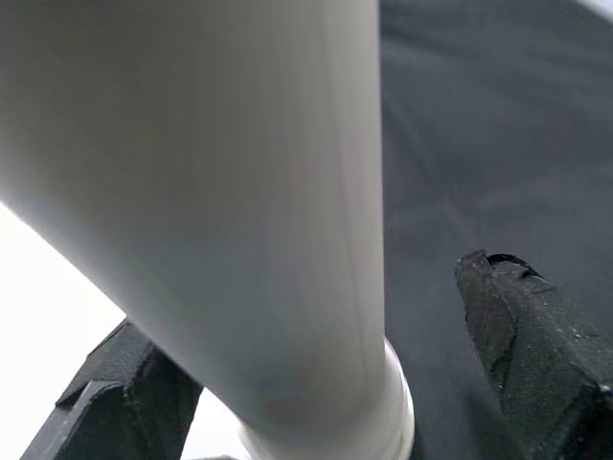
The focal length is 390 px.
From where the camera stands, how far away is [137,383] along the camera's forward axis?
6.1cm

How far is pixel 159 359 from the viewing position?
0.07 m

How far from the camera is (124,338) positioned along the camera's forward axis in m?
0.07

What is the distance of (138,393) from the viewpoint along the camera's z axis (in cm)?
6.2

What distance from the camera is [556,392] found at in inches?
2.42

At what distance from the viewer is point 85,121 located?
0.04 m

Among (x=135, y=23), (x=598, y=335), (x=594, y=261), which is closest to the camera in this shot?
(x=135, y=23)

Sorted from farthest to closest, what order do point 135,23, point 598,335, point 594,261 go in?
point 594,261 → point 598,335 → point 135,23

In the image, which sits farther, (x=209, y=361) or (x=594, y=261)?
(x=594, y=261)

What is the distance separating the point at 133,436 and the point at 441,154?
0.851 ft

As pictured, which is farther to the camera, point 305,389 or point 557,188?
point 557,188

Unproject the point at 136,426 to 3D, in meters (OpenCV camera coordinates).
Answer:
(-0.027, 0.033, 0.063)

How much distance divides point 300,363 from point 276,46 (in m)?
0.05

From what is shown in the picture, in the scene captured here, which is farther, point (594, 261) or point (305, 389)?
point (594, 261)

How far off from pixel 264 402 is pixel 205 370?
0.041 ft

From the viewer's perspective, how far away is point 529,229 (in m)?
0.22

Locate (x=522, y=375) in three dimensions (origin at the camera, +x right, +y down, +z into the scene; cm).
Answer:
(4.0, 2.7, 6.9)

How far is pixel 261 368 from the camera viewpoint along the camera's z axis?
0.208 ft

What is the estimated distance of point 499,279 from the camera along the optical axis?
8.0cm

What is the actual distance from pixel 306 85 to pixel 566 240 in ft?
0.73

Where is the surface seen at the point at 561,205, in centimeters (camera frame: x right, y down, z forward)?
(15.3, -1.1, 22.7)

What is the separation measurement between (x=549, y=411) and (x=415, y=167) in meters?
0.22
